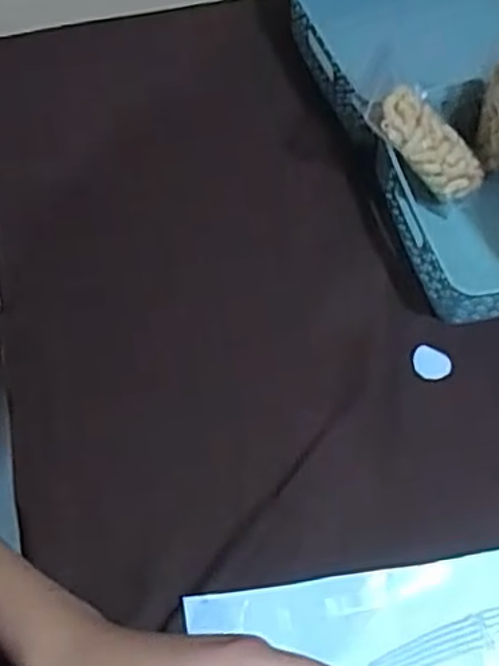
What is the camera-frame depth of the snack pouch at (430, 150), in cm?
74.4
